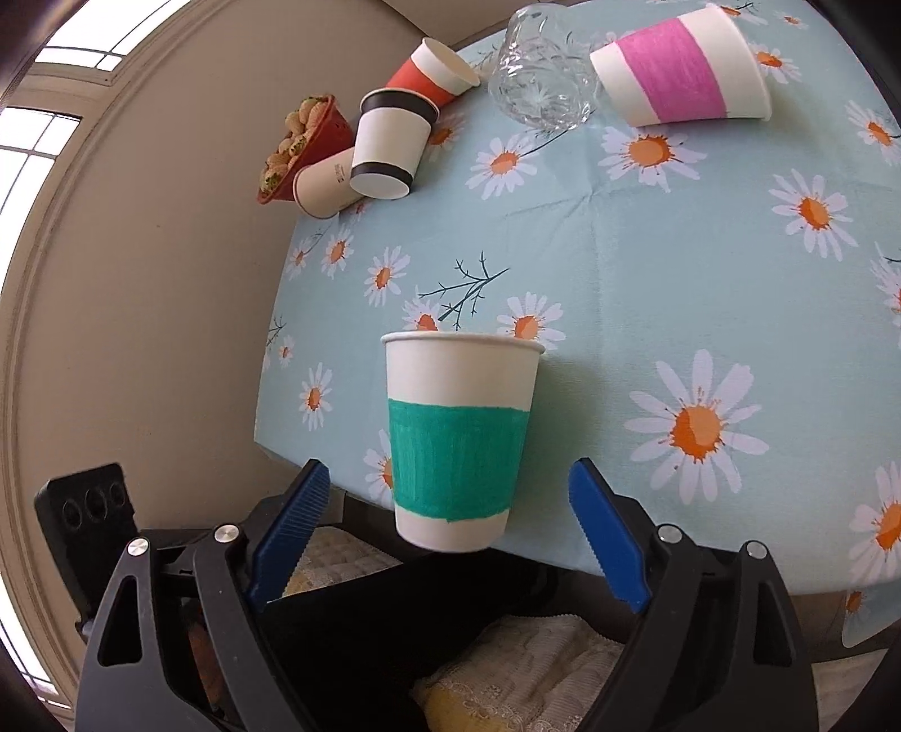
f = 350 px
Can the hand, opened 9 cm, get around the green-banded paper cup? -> yep
